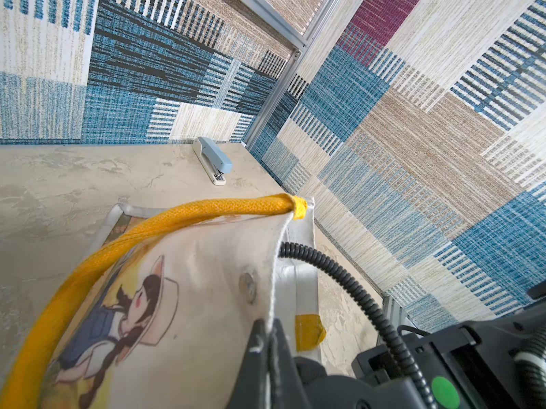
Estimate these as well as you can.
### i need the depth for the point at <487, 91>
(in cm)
53.0

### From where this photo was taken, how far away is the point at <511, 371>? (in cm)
16.1

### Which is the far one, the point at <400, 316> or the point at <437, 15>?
point at <400, 316>

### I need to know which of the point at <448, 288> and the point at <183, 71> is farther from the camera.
point at <448, 288>

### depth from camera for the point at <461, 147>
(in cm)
57.6

